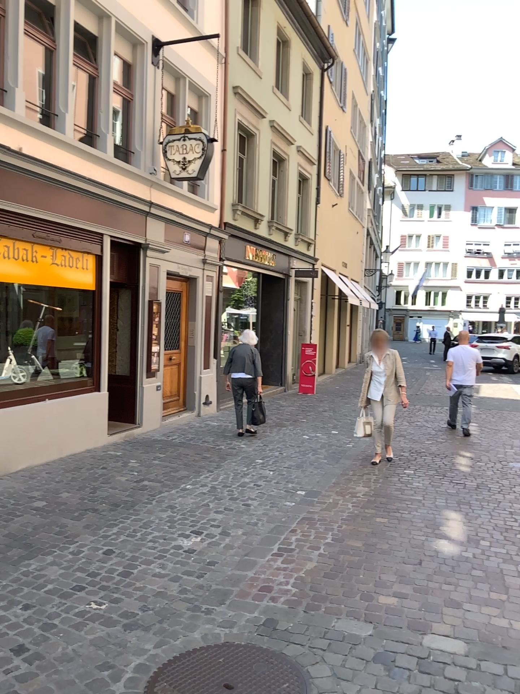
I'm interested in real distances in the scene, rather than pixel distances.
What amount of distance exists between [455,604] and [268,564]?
119 cm

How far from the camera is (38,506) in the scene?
472 cm

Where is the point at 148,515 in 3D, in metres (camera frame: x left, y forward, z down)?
(0.91, 4.70, 1.38)

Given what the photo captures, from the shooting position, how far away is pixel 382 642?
292 centimetres

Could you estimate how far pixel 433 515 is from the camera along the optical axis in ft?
16.1

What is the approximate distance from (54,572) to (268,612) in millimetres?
1387

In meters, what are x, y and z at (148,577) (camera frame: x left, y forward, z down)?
(0.70, 3.59, 1.44)

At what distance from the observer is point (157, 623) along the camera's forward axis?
121 inches

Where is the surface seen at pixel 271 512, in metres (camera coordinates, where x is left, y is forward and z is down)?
(-0.08, 4.90, 1.42)

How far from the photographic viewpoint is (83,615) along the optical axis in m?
3.10

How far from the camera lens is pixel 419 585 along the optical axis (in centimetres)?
356

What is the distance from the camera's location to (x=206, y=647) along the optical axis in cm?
286

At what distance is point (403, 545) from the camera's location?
4230 millimetres

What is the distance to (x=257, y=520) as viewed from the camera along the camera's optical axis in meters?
4.70
